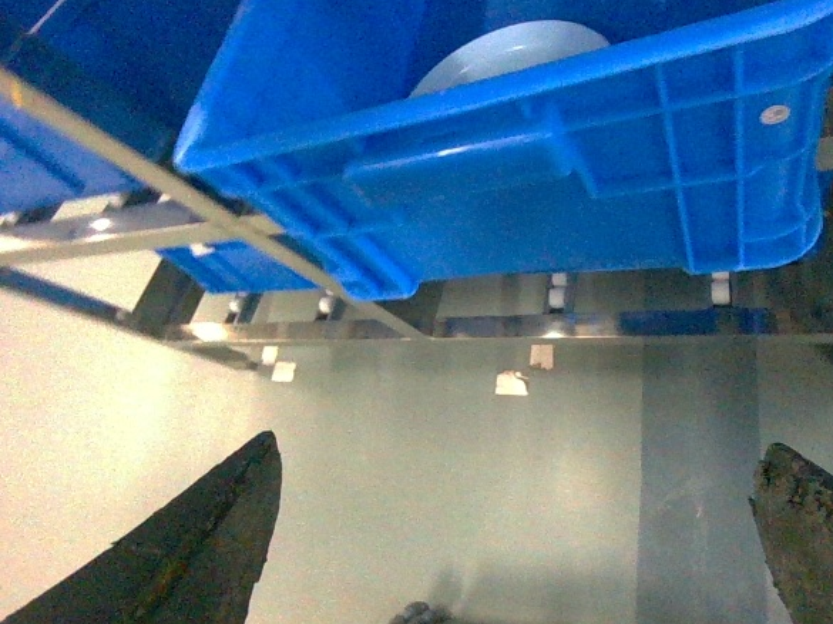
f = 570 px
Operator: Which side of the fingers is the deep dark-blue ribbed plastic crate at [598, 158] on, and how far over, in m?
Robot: 0.049 m to the right
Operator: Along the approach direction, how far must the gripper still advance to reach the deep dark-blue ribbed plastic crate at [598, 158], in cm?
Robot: 18.3 cm
